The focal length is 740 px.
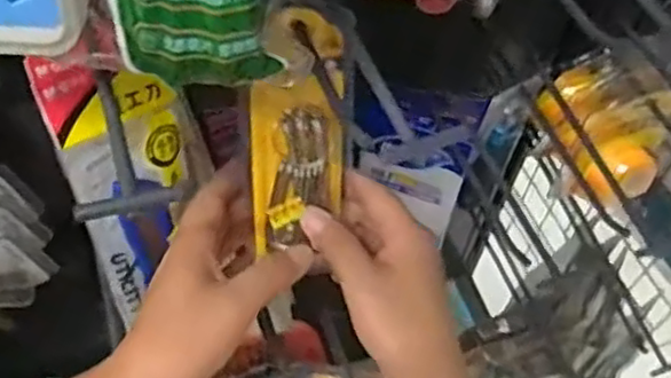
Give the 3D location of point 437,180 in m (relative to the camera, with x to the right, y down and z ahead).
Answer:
(0.095, -0.008, 0.693)

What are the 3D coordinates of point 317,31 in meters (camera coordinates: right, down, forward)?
(-0.009, -0.081, 0.381)

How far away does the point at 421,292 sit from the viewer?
40.4 cm

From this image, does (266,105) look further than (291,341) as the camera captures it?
No

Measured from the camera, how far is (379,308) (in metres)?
0.400

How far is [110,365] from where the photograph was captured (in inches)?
13.65

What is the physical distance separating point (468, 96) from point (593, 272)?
1.094 feet

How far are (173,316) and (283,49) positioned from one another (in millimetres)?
149

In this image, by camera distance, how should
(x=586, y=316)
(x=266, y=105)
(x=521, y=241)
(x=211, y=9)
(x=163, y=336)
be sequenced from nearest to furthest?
(x=211, y=9), (x=163, y=336), (x=266, y=105), (x=586, y=316), (x=521, y=241)

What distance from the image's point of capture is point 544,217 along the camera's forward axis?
109.3 centimetres

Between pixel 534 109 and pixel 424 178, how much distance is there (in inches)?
4.62

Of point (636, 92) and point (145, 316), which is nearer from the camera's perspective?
point (145, 316)

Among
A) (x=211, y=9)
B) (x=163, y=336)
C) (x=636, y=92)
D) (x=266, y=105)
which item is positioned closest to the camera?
(x=211, y=9)

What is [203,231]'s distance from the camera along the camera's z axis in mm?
385

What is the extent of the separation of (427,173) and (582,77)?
18.5cm

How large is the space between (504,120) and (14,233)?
43.4cm

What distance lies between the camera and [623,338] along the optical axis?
2.795 feet

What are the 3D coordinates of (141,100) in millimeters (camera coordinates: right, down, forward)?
(-95, -43, 357)

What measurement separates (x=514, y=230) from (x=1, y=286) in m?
0.789

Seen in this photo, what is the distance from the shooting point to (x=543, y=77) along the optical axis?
26.53 inches

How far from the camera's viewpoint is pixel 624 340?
0.848 metres

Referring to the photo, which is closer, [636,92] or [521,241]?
[636,92]

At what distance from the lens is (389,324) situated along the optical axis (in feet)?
1.312
